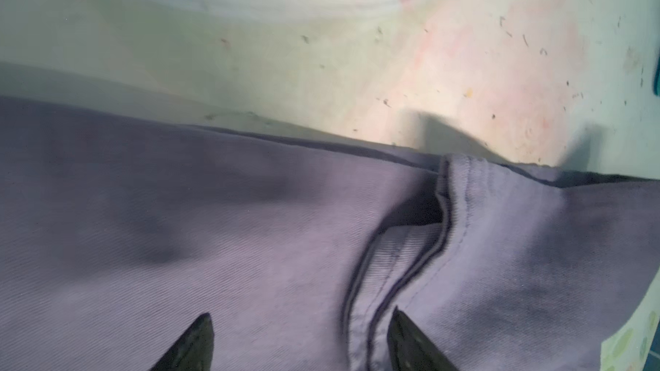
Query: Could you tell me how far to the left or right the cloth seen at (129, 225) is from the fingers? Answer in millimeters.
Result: 80 millimetres to the left
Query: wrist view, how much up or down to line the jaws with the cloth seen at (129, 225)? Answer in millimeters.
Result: 15 millimetres up
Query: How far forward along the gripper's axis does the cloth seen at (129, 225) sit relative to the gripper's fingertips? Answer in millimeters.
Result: 28 millimetres
